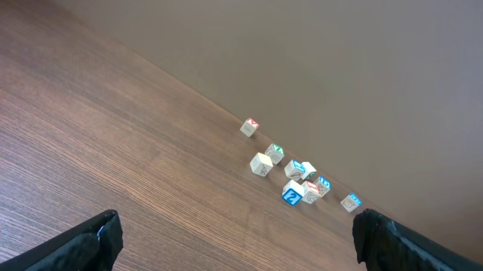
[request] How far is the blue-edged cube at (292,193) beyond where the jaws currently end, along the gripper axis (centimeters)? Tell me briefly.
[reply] The blue-edged cube at (292,193): 28.9 centimeters.
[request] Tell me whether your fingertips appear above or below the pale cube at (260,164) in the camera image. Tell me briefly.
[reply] In the camera image, the fingertips are below the pale cube at (260,164).
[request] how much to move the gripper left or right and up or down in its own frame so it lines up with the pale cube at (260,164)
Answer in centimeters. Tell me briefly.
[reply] Go 3.6 centimeters right and 18.0 centimeters down.
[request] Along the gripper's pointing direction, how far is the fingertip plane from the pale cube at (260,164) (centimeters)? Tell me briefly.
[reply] Roughly 32.3 centimeters ahead of the tips.
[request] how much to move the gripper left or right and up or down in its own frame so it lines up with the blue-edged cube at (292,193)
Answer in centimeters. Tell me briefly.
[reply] Shift 9.4 centimeters right and 22.1 centimeters down.
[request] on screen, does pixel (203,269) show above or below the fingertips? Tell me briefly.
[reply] In the picture, pixel (203,269) is below the fingertips.
